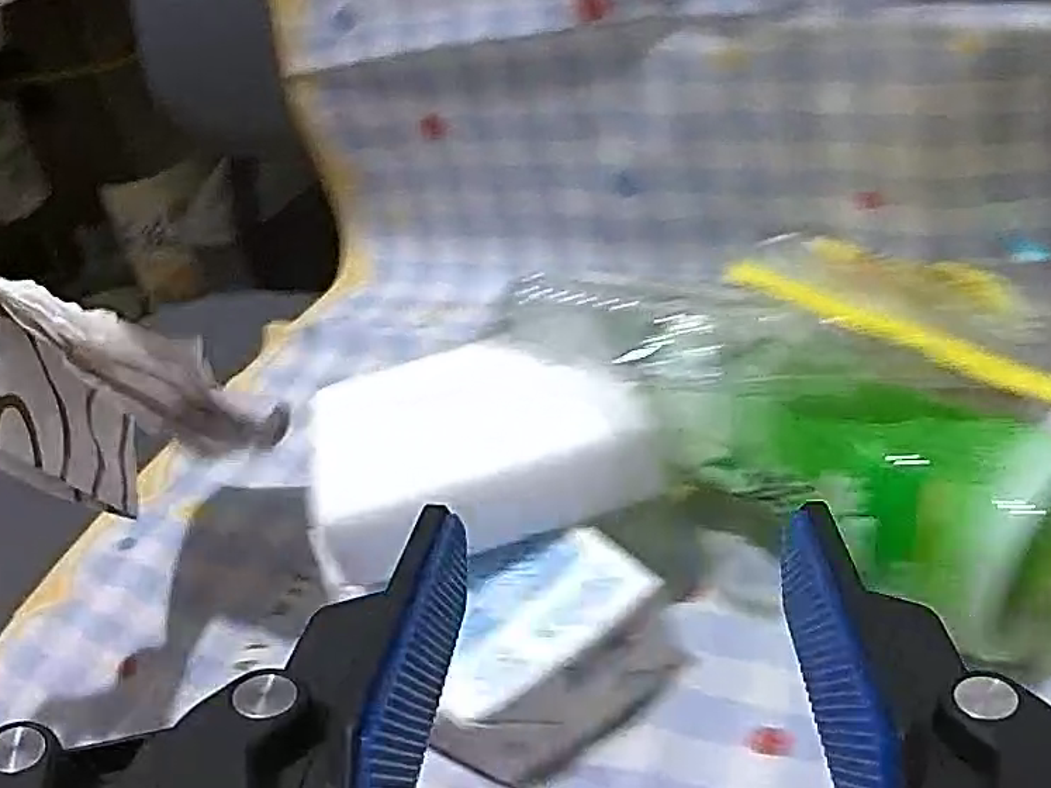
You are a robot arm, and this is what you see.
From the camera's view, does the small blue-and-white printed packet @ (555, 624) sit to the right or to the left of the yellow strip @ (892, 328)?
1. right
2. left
2
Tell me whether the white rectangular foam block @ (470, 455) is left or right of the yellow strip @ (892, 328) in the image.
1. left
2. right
1
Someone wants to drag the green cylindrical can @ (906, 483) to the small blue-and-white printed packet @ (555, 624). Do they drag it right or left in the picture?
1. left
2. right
1
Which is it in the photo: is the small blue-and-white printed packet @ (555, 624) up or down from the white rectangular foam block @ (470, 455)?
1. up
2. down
2
